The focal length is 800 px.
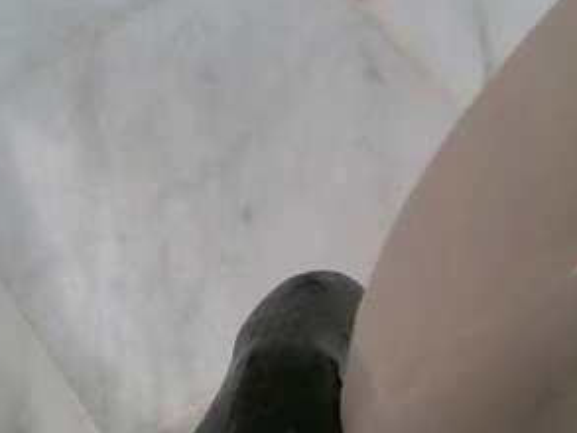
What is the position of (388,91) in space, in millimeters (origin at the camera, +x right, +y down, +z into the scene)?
(86, -106, 682)

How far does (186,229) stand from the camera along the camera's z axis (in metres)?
0.676

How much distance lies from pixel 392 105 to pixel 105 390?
0.339 meters

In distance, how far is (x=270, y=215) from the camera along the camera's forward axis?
26.54 inches

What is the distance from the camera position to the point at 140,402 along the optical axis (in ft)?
2.163

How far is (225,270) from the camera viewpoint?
67.1 centimetres

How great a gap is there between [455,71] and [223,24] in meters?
0.203

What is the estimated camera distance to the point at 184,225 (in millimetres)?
677

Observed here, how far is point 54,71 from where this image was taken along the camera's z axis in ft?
2.289

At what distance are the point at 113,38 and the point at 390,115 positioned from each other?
0.245m

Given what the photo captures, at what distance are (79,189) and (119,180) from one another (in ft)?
0.110

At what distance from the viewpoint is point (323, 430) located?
0.201 feet

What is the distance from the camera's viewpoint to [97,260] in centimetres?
67.6

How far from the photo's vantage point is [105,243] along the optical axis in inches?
26.66

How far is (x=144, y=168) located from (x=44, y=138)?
0.088 meters

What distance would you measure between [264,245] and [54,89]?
222mm

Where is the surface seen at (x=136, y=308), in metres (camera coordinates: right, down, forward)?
(-0.125, 0.077, 0.671)

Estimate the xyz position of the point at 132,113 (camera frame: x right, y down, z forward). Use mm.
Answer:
(-130, -86, 692)
